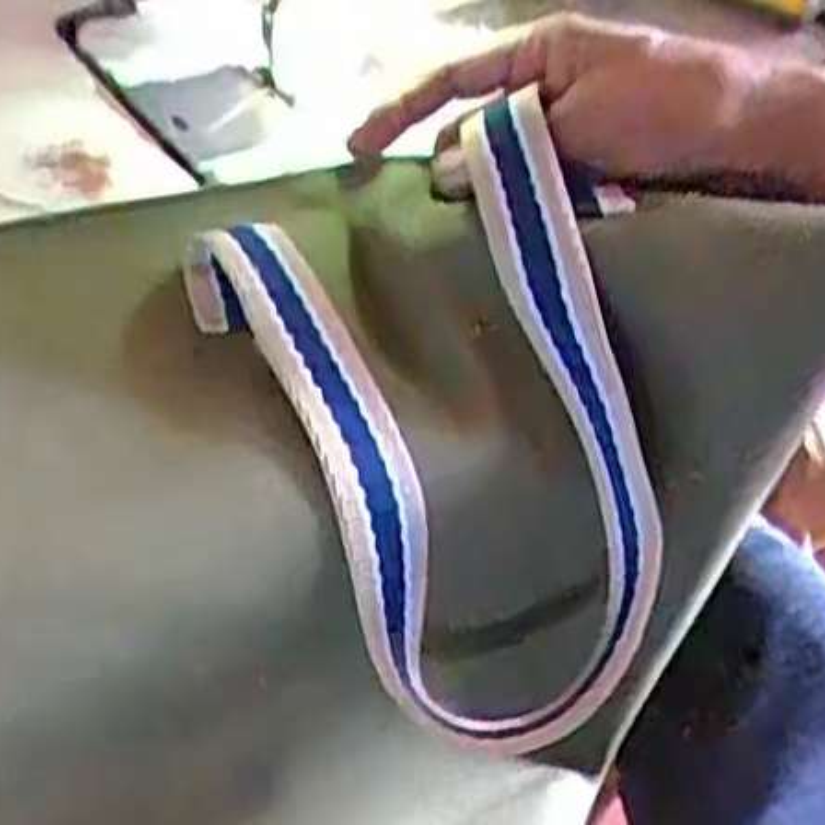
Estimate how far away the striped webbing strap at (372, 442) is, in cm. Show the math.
Edge pixels: (275, 223), (523, 756)
True span ≈ 20.0 cm
Span in pixels = sqrt((523 - 275)^2 + (756 - 223)^2) = 588 px
Focal length ≈ 1250 px
Depth = focal length * true span / span in pixels = 1250 * 20.0 / 588 = 42.5 cm
